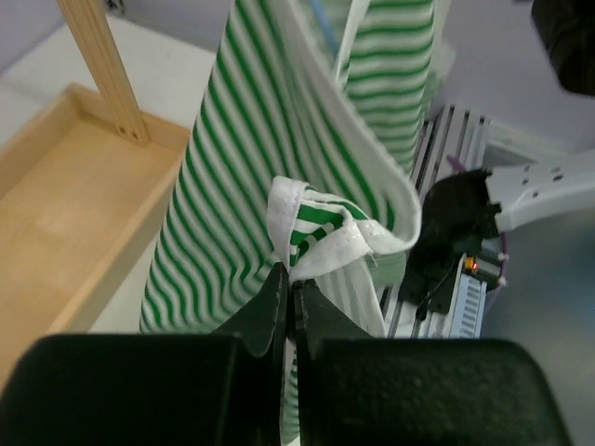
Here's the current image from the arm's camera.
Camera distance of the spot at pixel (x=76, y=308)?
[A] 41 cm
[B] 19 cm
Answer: A
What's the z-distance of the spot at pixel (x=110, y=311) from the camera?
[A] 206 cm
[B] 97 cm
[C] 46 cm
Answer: C
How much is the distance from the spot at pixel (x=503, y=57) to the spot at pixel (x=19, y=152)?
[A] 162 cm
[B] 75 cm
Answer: B
